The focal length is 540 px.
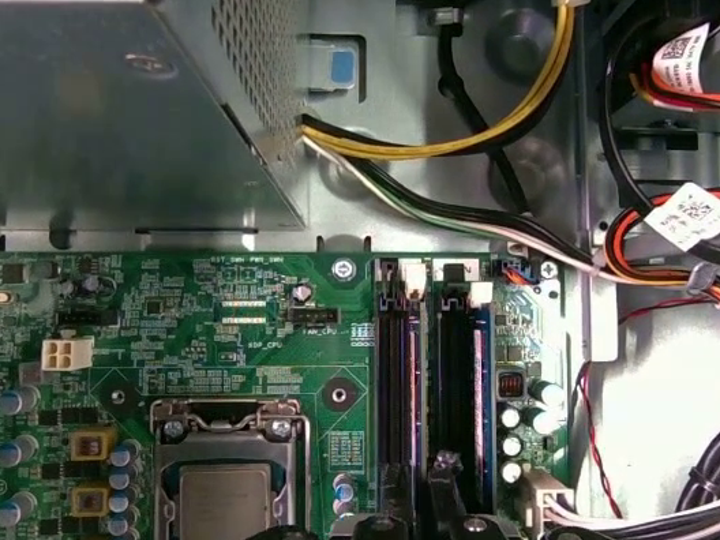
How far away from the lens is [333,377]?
0.188 meters

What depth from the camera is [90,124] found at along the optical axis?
8.4cm

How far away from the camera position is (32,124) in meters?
0.084

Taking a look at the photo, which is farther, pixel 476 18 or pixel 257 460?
pixel 476 18

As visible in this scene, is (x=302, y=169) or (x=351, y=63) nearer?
(x=302, y=169)

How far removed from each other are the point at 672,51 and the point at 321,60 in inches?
4.71

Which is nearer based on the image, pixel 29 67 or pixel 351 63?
pixel 29 67

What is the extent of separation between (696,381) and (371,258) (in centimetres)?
13.6

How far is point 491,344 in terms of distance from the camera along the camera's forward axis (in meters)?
0.170

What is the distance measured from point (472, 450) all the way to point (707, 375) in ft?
0.356

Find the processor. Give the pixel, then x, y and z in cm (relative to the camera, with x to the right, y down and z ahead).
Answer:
[225,507], at (-4.4, 7.9, 17.9)

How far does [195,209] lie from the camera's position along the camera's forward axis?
15.6cm

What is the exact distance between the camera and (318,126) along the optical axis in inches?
7.03

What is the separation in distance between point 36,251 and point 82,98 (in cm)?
14.0

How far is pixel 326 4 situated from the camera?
0.208 meters

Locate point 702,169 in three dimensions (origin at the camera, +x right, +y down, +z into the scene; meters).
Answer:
(0.130, -0.038, 0.198)

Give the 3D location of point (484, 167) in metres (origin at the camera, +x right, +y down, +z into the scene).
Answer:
(0.047, -0.039, 0.203)

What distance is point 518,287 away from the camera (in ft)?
0.624
